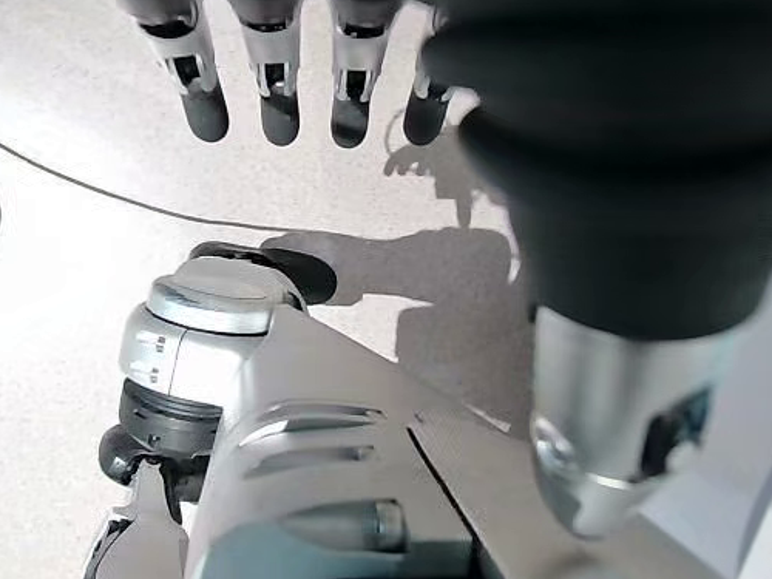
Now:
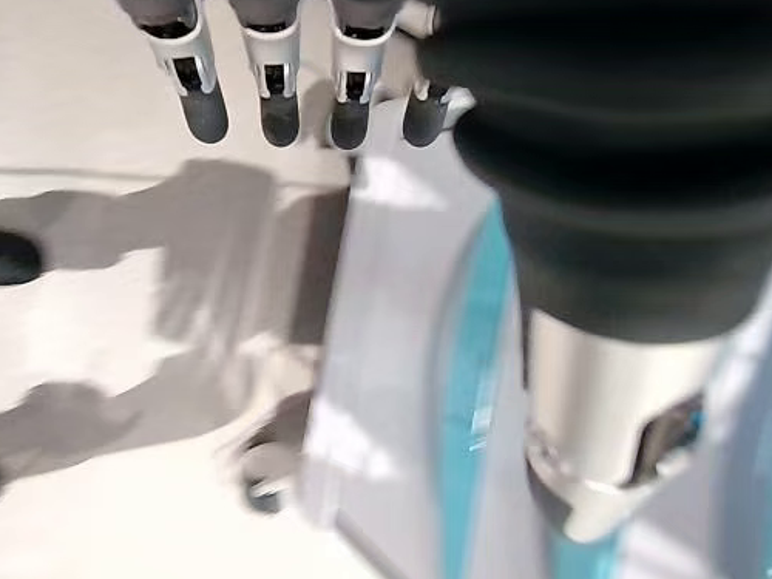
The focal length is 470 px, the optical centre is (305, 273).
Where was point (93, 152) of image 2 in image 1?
[398, 214]
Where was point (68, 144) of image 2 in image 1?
[380, 205]
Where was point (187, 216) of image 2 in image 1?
[464, 285]
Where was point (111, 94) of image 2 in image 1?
[424, 165]
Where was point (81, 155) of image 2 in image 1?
[387, 216]
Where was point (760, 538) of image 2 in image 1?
out of view
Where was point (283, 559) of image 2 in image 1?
out of view
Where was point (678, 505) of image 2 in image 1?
out of view
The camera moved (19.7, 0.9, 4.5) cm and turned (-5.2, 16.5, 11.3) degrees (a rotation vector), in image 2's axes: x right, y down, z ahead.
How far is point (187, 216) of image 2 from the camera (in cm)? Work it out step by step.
In image 1: (464, 285)
Lens distortion: small
Without the rotation = (464, 285) rotated by (5.2, -16.5, -11.3) degrees = (319, 226)
Parallax in x = 319 - 187 = 132 px
Pixels from centre = 319 - 305 = 14 px
Depth = (focal length * move right - pixels from centre * move ahead) / parallax = (470 * 19.7 - 14 * 4.5) / 132 = (9259 - 63) / 132 = 9196 / 132 = 69.7 cm
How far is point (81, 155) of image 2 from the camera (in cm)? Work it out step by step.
In image 1: (387, 216)
Lens distortion: small
Without the rotation = (387, 216) rotated by (5.2, -16.5, -11.3) degrees = (234, 171)
Parallax in x = 234 - 81 = 153 px
Pixels from centre = 234 - 305 = -71 px
Depth = (focal length * move right - pixels from centre * move ahead) / parallax = (470 * 19.7 - (-71) * 4.5) / 153 = (9259 - (-319.5)) / 153 = 9578.5 / 153 = 62.6 cm
